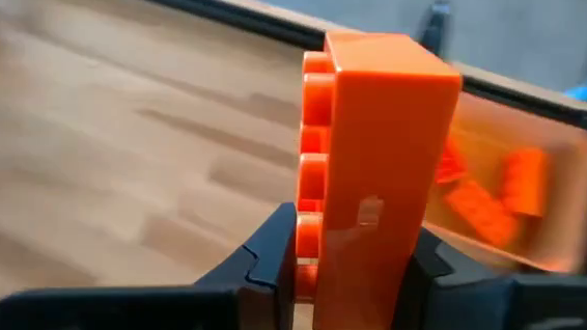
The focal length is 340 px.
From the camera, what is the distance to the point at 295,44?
1.323ft

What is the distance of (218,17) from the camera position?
0.416 metres

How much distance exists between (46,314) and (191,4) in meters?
0.452

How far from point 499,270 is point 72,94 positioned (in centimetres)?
52.5

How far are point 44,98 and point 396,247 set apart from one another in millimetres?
492

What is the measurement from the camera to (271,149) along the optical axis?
38.1 cm

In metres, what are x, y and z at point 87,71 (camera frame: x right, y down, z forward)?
(-0.259, -0.118, 0.423)

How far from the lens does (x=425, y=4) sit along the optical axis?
1365mm

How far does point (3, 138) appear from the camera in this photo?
414mm

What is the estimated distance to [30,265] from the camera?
0.378 meters

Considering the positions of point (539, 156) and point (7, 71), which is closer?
point (539, 156)

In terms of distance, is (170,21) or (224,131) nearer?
(224,131)

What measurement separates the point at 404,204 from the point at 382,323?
0.035 metres

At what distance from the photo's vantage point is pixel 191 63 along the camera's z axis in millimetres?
412

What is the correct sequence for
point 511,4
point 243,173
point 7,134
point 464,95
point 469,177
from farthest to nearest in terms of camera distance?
point 511,4 → point 7,134 → point 243,173 → point 469,177 → point 464,95

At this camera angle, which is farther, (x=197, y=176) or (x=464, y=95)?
(x=197, y=176)

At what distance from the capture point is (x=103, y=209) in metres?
0.384

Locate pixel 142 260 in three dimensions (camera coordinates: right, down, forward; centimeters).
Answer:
(-16.3, 10.4, 36.8)

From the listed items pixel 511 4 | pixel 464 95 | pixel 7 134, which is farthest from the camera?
pixel 511 4

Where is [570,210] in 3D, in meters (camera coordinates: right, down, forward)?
(0.252, 0.041, 0.298)

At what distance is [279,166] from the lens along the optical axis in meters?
0.377

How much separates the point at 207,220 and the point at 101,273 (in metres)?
0.129

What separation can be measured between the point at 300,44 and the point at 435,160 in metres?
0.370
